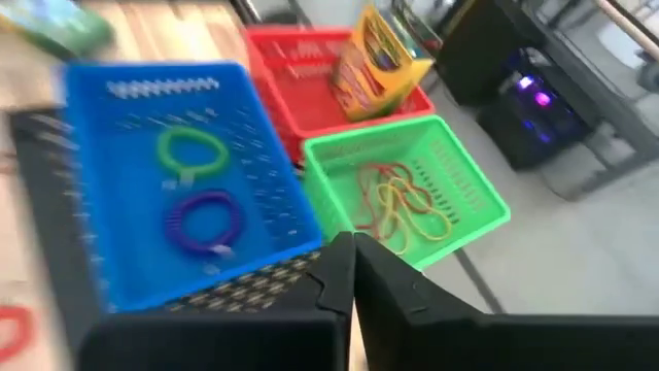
Input: Does the yellow-and-green crayon box fit in 5 inches of space side to side?
1) No
2) Yes
Output: 2
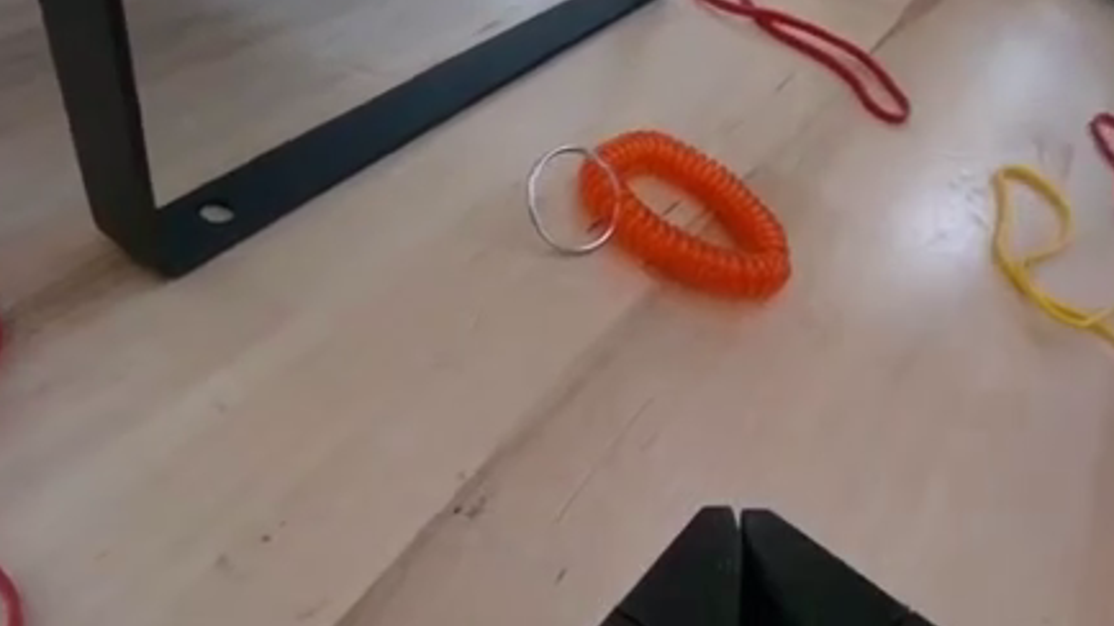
Input: Does the orange coil at (737, 273) fit in 0.9 inches of space side to side?
1) No
2) Yes
Output: 1
